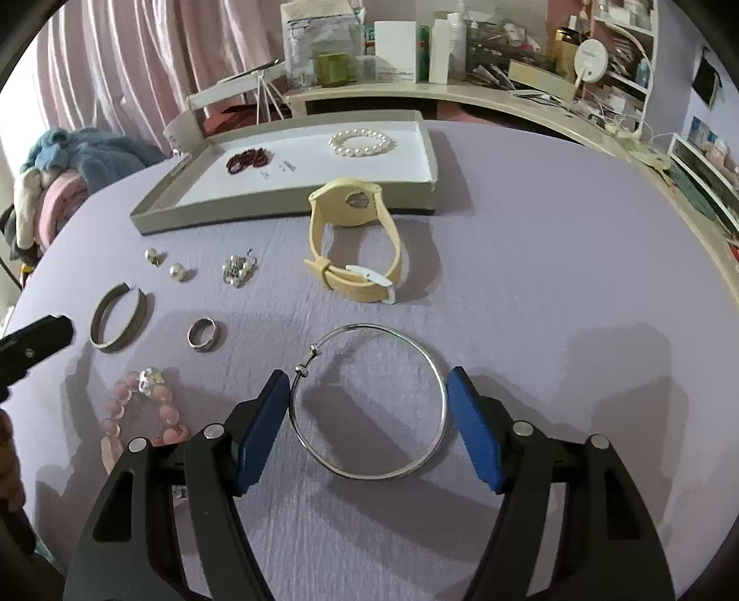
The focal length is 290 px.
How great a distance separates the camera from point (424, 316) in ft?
0.491

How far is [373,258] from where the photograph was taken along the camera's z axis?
177 millimetres

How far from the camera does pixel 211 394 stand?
5.05 inches

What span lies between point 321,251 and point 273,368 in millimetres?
84

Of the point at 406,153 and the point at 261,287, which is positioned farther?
the point at 406,153

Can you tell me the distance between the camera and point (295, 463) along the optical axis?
108mm

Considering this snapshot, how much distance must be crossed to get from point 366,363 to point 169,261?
18.7cm

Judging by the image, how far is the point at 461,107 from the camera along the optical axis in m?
0.550

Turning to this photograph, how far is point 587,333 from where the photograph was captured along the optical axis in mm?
134

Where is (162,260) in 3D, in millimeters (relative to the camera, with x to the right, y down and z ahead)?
(-178, -35, 197)

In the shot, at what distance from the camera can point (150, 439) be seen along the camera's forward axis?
109 millimetres

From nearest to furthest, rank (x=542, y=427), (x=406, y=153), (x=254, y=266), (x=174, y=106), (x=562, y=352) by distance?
(x=542, y=427) < (x=562, y=352) < (x=254, y=266) < (x=406, y=153) < (x=174, y=106)

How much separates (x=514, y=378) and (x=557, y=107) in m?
0.856

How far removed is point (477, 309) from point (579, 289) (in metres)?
0.082

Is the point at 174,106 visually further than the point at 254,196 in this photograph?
Yes

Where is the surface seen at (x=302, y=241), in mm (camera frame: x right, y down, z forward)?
(-47, -41, 192)

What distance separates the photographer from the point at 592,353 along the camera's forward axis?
0.127 m
